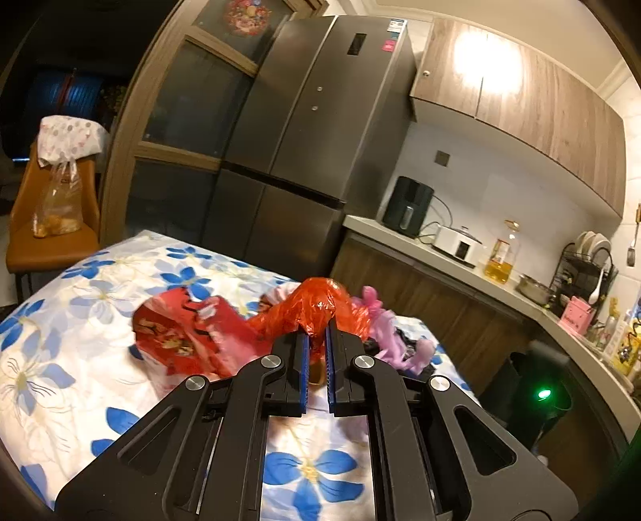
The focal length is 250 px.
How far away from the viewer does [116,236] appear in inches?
33.21

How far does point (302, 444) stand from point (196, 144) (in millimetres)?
1328

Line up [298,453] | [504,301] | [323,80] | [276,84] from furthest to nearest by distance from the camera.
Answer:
[276,84] > [323,80] > [504,301] > [298,453]

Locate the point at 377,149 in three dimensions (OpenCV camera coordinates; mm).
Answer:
(278, -490, 1035)

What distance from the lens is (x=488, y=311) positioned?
0.818 m

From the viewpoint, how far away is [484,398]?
0.367 meters

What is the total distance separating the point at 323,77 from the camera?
875 mm

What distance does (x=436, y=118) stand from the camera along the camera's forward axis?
46.05 inches

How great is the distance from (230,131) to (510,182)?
5.692ft

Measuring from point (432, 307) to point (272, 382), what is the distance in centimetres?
99.8

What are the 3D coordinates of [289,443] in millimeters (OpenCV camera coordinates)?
(-27, 180, 182)

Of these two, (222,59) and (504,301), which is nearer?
(504,301)

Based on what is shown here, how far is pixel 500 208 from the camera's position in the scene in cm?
118.9

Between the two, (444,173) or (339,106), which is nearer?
(339,106)

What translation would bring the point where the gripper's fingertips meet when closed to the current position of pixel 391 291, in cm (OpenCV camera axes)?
(31.0, 11.5, 86.5)

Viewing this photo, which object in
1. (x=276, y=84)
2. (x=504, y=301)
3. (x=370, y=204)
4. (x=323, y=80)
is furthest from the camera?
(x=370, y=204)

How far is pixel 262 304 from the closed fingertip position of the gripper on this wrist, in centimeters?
23.0

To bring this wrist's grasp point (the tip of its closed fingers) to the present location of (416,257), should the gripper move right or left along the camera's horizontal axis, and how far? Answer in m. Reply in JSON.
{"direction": "right", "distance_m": 0.396}

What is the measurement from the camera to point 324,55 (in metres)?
0.856

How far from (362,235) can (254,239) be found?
491 millimetres

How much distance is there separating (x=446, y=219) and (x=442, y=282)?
2.016ft

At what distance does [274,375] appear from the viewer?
0.240 ft

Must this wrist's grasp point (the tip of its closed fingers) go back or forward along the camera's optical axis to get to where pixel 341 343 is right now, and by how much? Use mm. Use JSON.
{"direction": "back", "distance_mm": 37}

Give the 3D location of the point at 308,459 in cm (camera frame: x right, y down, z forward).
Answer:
(-0.9, 19.1, 16.9)

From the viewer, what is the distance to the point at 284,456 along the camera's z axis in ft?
0.542

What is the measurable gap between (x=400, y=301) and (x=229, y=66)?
145.2cm

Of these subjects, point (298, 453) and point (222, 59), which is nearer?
point (298, 453)
